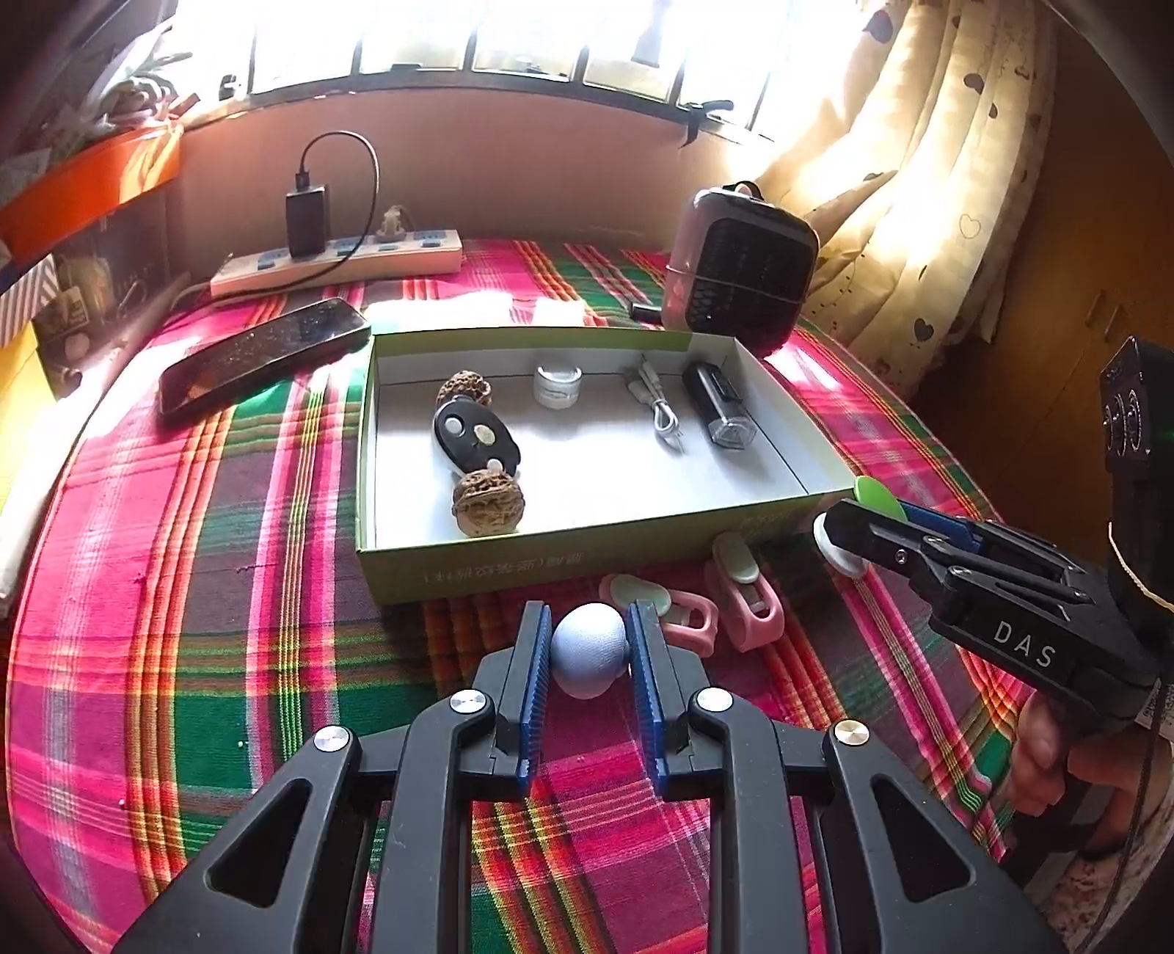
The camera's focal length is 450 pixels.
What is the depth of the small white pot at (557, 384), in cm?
24.5
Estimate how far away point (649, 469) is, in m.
0.234
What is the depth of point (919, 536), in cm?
12.5
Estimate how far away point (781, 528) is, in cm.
20.9
